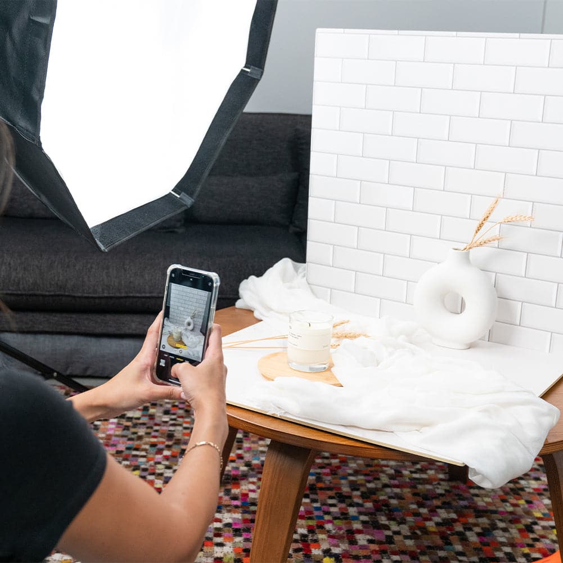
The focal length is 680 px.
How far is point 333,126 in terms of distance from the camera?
1702mm

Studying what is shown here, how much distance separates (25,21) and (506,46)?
1.23 m

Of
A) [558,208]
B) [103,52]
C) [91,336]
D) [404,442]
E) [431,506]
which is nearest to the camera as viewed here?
[103,52]

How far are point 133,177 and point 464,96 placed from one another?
42.4 inches

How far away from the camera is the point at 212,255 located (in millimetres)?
2316

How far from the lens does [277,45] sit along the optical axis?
3129mm

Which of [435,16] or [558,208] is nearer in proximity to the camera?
[558,208]

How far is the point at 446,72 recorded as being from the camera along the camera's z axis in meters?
1.51

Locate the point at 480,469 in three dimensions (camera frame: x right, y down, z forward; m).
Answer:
(0.29, 0.28, 0.99)

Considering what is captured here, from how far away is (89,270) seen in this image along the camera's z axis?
222cm

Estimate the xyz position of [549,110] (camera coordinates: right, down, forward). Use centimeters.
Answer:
(56, -36, 141)

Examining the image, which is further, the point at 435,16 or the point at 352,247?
the point at 435,16

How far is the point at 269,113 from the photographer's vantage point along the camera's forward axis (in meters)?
2.90

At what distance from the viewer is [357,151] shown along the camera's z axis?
5.50 feet

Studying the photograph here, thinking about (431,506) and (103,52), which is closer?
(103,52)

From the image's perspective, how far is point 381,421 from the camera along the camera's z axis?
106 cm

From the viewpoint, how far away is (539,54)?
1401mm

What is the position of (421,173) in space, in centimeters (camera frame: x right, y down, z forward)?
(33, -25, 159)

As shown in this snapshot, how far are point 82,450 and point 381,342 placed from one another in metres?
0.89

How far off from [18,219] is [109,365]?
31.7 inches

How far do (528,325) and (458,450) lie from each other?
60cm

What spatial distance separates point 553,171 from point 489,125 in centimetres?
17

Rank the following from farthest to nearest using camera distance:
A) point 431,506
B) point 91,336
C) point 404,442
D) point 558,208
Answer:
point 91,336, point 431,506, point 558,208, point 404,442
